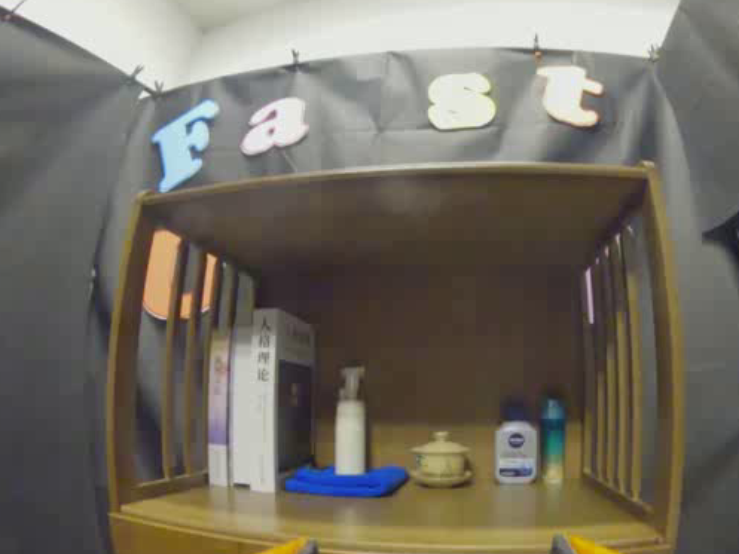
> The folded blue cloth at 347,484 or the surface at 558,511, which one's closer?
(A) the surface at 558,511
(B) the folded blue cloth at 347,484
A
